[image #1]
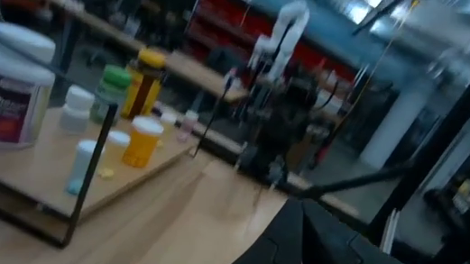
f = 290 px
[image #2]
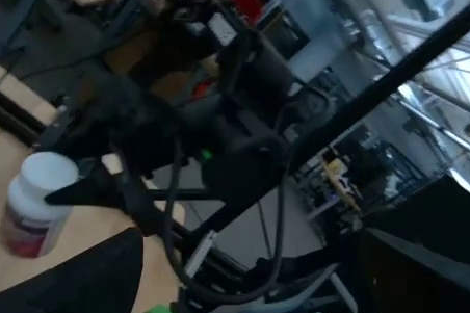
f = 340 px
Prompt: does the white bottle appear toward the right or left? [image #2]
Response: Left.

